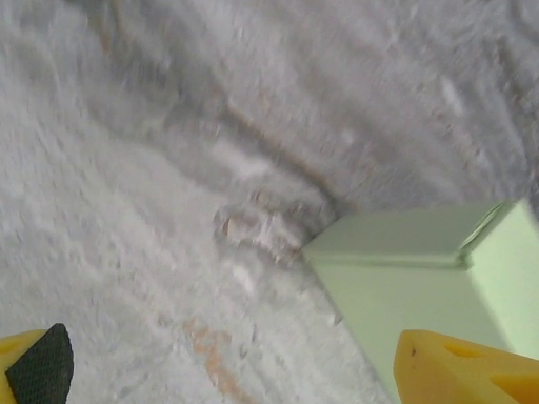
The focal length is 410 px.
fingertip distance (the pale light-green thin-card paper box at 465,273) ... 10.6 centimeters
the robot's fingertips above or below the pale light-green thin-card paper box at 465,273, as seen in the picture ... below
